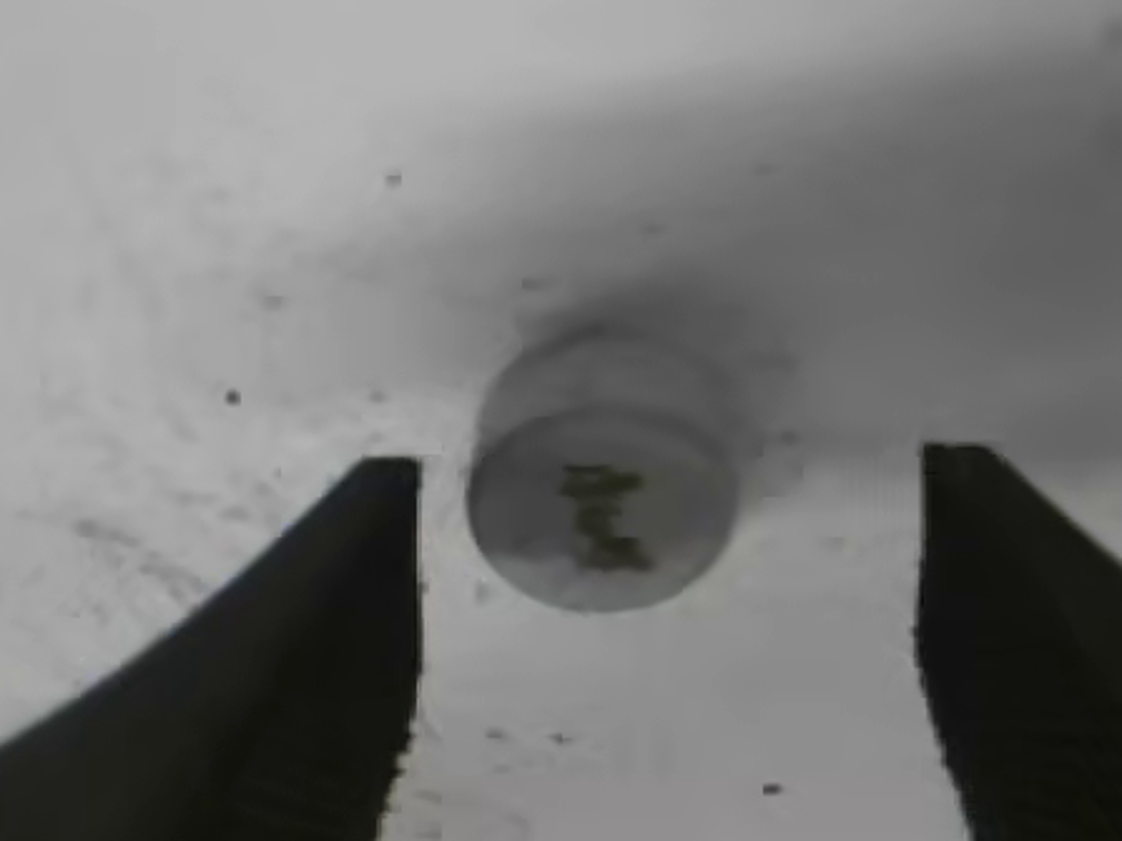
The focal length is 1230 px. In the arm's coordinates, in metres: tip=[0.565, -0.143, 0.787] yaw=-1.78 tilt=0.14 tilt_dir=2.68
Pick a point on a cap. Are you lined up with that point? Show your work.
Cap: at (603, 498)
Spot straight below the gripper: (677, 515)
Offset right in the image ≈ -0.008 m
Offset up in the image ≈ 0.002 m
Image right, in the arm's axes = (cos(yaw), sin(yaw)) = (cos(-1.78), sin(-1.78)) = (-0.208, -0.978)
Image up, in the arm's axes = (-sin(yaw), cos(yaw)) = (0.978, -0.208)
Move = offset right × image right + offset up × image up = -0.008 × (-0.208, -0.978) + 0.002 × (0.978, -0.208) = (0.004, 0.007) m
New position = tip + move = (0.565, -0.143) + (0.004, 0.007) = (0.569, -0.136) m
Length of the move = √(0.004² + 0.007²) = 0.008 m
Lined up (within 0.02 m)? 0.008 < 0.02, so yes
